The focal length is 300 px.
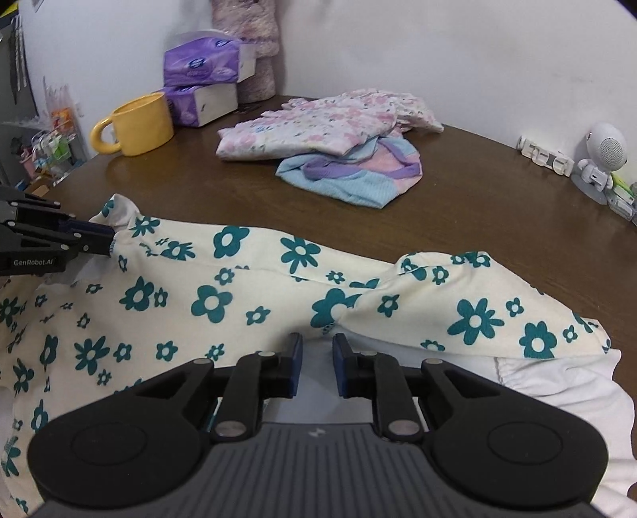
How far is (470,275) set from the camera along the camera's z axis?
0.571 ft

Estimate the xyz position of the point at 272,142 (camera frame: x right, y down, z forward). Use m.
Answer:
(-0.048, -0.134, 0.291)

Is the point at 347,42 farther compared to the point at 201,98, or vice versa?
the point at 347,42

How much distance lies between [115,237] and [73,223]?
0.04 metres

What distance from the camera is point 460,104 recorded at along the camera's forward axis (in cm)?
42.8

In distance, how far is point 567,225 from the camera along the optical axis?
10.55 inches

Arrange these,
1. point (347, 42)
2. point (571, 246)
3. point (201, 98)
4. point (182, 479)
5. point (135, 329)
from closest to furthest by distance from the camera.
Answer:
point (182, 479)
point (135, 329)
point (571, 246)
point (201, 98)
point (347, 42)

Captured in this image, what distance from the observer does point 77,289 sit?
18.9 centimetres

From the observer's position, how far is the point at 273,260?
0.668ft

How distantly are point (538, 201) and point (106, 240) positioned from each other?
1.554 feet

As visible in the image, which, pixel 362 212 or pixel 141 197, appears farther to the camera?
pixel 141 197

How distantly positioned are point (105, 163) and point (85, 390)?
0.41 meters

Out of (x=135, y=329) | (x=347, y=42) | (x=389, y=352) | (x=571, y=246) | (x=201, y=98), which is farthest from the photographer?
(x=347, y=42)

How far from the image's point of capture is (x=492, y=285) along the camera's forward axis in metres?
0.17

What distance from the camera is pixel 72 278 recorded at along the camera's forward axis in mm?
200

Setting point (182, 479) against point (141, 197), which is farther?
point (141, 197)

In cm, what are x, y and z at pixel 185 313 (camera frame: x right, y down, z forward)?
(-8.7, 2.8, 18.1)

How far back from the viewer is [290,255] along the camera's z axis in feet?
0.67

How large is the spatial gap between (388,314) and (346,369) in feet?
0.24

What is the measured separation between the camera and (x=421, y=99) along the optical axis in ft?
1.29

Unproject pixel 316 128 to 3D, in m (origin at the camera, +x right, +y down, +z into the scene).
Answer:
(-0.003, -0.151, 0.293)

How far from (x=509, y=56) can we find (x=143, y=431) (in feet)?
1.93

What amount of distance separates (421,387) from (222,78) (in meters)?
0.47
